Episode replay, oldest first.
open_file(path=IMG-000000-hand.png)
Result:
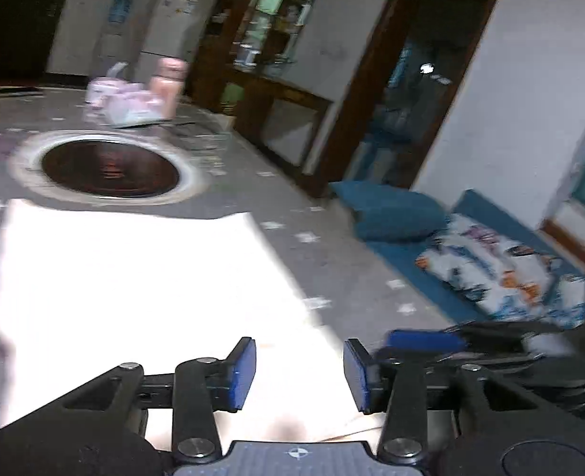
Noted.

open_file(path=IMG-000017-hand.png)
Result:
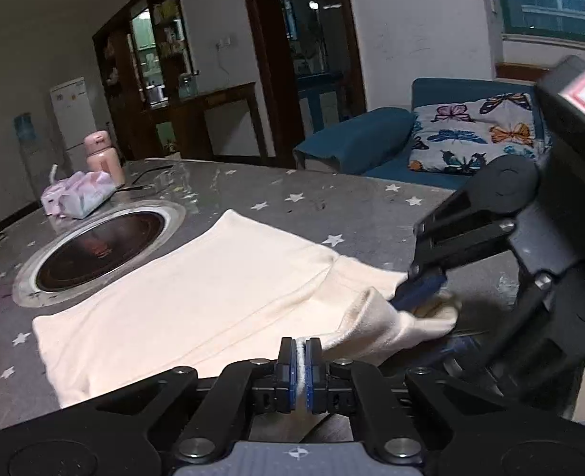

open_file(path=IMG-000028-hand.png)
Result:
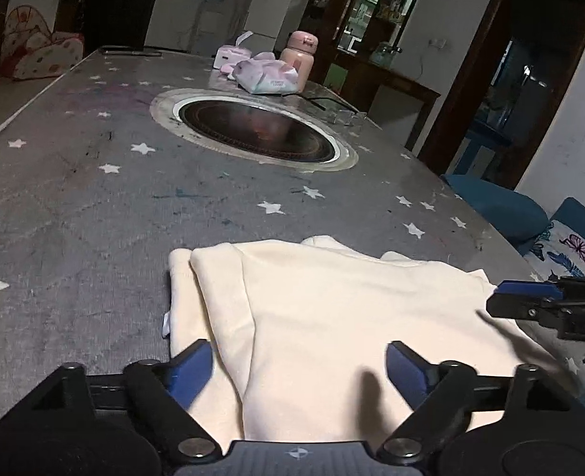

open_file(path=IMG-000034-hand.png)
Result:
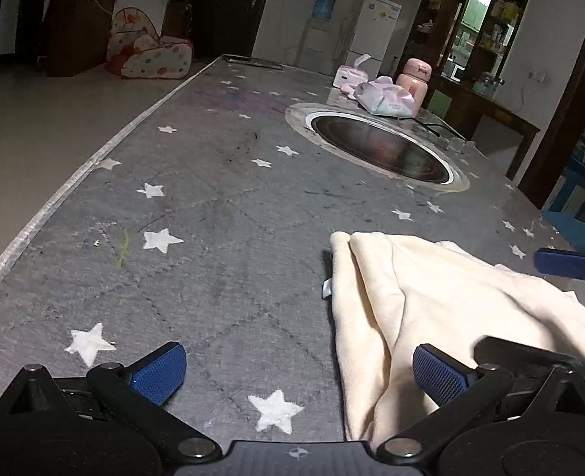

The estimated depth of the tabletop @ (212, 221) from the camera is 25 centimeters.
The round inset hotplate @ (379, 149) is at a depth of 52 centimeters.
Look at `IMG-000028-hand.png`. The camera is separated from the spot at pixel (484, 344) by 21 centimeters.
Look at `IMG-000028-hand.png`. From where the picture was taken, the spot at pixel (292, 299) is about 19 centimeters away.
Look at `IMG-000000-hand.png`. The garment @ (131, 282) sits 27 centimeters from the camera.
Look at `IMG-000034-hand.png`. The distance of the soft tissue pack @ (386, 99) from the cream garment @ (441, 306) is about 60 centimeters.
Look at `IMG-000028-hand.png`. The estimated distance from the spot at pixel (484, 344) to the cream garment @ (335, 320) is 12 centimeters.
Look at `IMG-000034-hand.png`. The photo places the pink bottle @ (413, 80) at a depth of 76 centimeters.
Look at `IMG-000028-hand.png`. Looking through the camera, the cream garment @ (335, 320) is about 19 centimeters away.
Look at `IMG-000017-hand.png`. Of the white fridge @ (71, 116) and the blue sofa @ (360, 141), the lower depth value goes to the blue sofa.
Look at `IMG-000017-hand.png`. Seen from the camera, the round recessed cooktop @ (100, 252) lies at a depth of 48 centimeters.
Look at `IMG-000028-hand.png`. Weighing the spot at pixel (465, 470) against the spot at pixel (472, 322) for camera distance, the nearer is the spot at pixel (465, 470).
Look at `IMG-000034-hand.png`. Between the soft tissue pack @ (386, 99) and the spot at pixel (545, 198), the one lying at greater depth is the spot at pixel (545, 198).
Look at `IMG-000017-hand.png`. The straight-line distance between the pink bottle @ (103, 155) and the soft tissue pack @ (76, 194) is 16 centimeters.
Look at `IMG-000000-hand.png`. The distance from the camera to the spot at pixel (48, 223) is 28 centimeters.
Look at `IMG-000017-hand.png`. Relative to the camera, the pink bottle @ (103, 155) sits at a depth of 74 centimeters.
